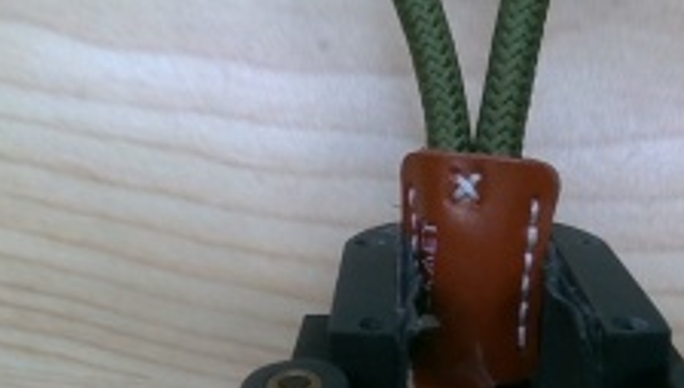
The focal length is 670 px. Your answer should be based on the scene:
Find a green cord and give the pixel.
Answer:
(517, 25)

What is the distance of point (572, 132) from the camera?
132 millimetres

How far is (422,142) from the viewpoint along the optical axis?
0.447 ft

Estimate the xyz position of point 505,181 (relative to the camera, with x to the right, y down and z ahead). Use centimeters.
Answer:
(2.2, -0.2, 8.6)

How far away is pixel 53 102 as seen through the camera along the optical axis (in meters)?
0.15

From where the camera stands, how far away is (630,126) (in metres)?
0.13

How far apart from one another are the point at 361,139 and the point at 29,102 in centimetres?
7.1

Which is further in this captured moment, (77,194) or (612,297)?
(77,194)

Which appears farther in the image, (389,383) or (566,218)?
(566,218)

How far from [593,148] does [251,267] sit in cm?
7.4

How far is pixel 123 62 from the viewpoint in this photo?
0.484 feet

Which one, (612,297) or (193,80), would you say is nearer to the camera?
(612,297)

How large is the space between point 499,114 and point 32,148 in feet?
0.34

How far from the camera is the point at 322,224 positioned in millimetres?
137

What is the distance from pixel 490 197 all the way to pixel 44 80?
0.11 metres

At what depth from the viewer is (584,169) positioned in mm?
131

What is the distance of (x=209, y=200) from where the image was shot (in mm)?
141

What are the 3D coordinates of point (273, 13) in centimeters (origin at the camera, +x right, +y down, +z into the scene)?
(-1.4, -3.7, 14.4)
